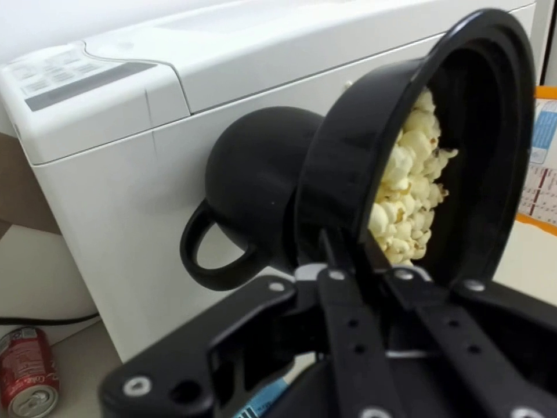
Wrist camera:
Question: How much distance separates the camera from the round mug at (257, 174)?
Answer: ~24.4 centimeters

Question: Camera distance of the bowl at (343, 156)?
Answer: ~16.5 centimeters

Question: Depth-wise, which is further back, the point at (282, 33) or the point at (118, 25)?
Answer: the point at (118, 25)

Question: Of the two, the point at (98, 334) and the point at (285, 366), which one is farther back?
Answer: the point at (98, 334)

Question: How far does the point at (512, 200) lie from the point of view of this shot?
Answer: ~24.8 centimeters

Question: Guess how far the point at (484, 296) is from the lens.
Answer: ~11.6 centimeters

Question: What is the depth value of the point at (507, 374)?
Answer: ~7.9 centimeters

